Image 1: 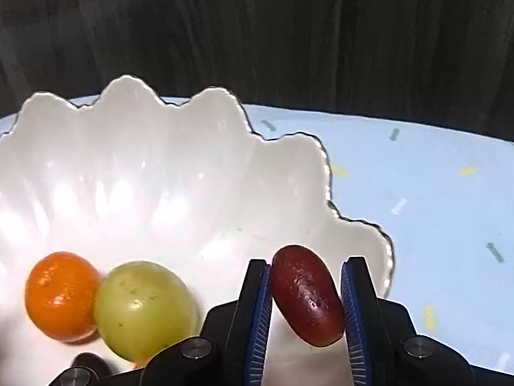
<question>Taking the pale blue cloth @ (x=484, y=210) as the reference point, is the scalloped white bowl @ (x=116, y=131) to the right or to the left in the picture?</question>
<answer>left</answer>
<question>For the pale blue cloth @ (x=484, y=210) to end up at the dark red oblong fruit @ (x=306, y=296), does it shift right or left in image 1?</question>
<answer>left</answer>
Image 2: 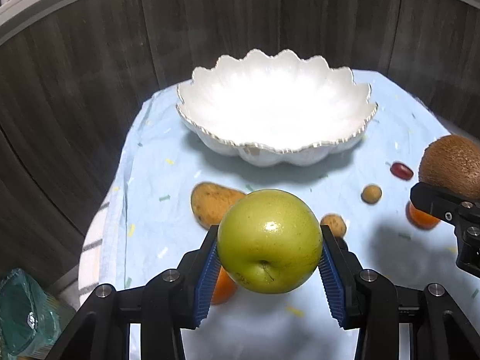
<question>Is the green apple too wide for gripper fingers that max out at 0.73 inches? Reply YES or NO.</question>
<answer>YES</answer>
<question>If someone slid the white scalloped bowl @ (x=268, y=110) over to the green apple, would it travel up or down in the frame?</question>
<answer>down</answer>
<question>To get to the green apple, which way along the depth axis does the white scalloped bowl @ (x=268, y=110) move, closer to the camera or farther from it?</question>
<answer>closer</answer>
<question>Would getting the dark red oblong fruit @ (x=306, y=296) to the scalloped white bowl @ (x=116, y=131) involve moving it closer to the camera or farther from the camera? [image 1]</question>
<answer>farther</answer>
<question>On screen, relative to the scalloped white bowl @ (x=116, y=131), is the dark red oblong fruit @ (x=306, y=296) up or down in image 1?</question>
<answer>down</answer>
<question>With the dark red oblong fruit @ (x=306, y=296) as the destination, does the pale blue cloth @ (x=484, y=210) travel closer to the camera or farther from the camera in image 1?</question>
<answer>closer</answer>
